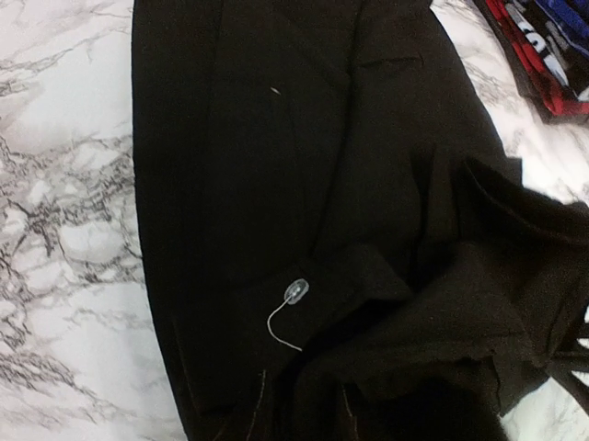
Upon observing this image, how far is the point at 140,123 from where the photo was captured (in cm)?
14.7

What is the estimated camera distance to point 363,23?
196 mm

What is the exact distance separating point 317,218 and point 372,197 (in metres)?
0.03

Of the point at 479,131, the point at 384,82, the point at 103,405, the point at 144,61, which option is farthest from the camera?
the point at 479,131

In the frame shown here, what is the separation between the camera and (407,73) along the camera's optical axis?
0.19 m

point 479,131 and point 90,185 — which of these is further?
point 479,131

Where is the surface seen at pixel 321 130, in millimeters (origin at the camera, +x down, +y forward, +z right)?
(-54, 169, 12)

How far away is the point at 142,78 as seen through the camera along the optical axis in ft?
0.49

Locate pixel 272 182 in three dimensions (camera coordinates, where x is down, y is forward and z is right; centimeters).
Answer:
(-2.3, 15.7, -1.4)

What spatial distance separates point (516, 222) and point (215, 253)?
17.5cm

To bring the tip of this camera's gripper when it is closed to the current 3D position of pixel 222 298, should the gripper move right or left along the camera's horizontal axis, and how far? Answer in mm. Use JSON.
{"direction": "left", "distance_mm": 37}

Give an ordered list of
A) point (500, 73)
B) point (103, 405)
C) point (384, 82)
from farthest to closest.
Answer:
1. point (500, 73)
2. point (384, 82)
3. point (103, 405)

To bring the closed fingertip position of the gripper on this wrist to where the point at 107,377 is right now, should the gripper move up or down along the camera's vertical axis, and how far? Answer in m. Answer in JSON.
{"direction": "down", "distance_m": 0.026}

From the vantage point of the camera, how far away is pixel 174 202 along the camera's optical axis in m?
0.14

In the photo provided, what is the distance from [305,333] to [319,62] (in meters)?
0.16

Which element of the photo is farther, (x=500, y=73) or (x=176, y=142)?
(x=500, y=73)

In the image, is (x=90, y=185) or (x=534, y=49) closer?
(x=90, y=185)

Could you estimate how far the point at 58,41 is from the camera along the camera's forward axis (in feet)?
0.49

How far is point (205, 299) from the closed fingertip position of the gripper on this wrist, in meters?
0.07

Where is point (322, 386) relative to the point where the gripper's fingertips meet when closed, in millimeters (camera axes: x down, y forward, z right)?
(7, 13, 7)

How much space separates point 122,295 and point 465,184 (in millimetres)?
209

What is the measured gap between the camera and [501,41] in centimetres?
26.6

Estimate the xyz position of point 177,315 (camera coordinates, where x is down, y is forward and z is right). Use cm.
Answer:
(4.2, 13.5, -5.8)

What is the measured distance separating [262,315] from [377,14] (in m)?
0.23

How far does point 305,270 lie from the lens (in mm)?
147

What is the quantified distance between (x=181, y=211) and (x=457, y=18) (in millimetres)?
337

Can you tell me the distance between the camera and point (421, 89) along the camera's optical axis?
19.6cm
